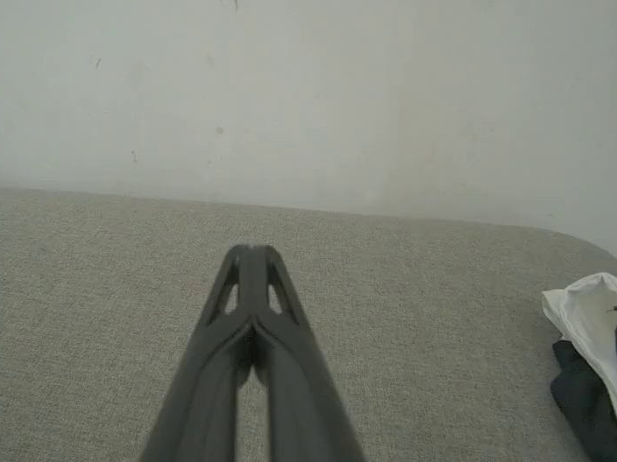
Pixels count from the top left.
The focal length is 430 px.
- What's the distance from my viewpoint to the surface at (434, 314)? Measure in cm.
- Approximately 33.3cm.
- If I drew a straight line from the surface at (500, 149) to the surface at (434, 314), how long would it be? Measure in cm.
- Approximately 29.7cm.
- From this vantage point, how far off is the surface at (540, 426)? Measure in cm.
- Approximately 26.2cm.
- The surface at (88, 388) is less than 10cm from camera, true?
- No.
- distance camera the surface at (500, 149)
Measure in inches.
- Approximately 21.3in.
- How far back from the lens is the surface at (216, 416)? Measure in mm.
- Approximately 64mm.
